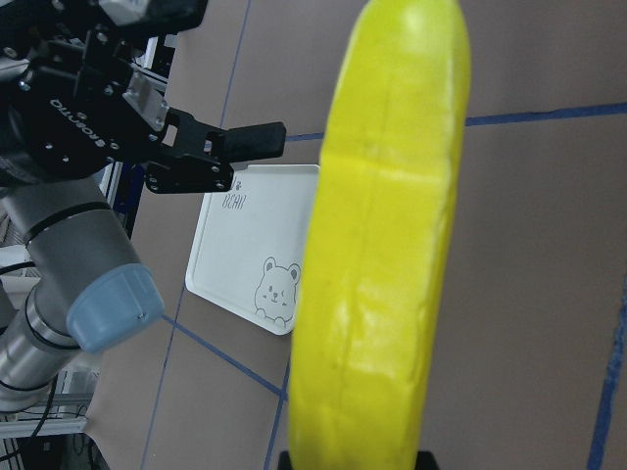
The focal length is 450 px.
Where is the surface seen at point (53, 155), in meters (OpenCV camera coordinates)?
(-0.179, -0.054, 0.310)

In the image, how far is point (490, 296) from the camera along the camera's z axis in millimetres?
459

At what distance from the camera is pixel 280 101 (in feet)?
2.733

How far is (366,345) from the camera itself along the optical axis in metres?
0.118

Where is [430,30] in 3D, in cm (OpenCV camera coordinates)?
(3.2, -5.5, 12.3)

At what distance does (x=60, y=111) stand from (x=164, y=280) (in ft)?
2.706

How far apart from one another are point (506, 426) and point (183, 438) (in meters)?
0.645

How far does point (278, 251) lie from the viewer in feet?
2.435

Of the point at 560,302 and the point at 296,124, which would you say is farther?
the point at 296,124

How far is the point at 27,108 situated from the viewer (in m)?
0.283

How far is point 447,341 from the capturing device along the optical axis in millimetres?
486

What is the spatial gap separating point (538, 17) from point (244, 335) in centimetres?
61.4

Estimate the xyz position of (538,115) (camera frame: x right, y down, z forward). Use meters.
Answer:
(0.226, -0.120, 0.458)

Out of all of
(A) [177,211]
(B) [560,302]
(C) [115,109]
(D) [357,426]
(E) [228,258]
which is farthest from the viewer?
(A) [177,211]

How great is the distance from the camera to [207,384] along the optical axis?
0.832 meters

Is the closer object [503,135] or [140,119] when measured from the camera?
[140,119]

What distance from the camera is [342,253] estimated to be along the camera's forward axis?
123mm

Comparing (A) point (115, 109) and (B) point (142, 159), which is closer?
(A) point (115, 109)

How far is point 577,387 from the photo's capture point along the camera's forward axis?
1.261ft

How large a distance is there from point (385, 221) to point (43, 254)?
360 millimetres

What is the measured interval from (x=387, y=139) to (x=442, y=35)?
3.2 centimetres

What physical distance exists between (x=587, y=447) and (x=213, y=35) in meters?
1.123

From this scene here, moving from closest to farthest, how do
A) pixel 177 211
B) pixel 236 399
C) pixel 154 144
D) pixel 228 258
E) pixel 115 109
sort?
pixel 115 109 → pixel 154 144 → pixel 236 399 → pixel 228 258 → pixel 177 211
